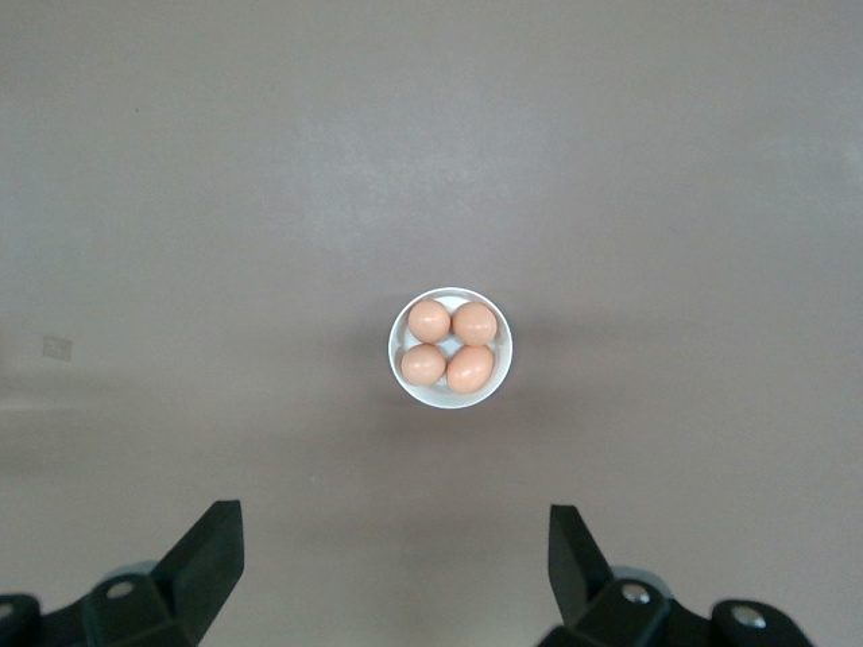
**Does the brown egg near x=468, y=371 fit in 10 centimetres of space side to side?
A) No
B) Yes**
B

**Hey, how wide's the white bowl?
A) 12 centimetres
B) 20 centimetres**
A

